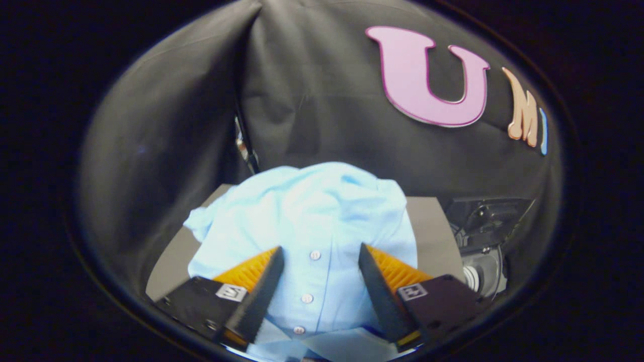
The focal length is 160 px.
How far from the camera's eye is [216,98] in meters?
0.21

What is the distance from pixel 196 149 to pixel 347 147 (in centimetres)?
34.9

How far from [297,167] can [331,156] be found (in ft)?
0.32

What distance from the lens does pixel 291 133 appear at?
14.44 inches

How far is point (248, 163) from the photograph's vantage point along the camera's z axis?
397 mm

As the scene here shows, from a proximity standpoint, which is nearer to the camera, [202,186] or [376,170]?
[202,186]

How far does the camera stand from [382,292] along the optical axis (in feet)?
0.24

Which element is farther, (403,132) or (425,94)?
(403,132)

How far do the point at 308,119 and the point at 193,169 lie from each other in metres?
0.28

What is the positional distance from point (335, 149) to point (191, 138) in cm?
33.7

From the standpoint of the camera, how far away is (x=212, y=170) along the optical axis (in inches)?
11.64

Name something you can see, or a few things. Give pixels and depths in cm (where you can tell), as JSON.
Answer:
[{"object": "light blue button-up shirt", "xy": [307, 221]}, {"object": "grey table", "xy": [435, 231], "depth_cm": 16.1}, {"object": "washing machine", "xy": [485, 236]}]

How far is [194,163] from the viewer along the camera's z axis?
0.24 meters

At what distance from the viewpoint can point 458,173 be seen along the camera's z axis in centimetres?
37.0

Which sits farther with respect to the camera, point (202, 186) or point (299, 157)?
point (299, 157)

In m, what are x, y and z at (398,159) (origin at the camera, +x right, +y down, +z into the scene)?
(0.193, -0.086, 0.399)

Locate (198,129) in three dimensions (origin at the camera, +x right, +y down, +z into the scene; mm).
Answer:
(-233, -123, 218)

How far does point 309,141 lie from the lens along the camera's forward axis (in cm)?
38.8
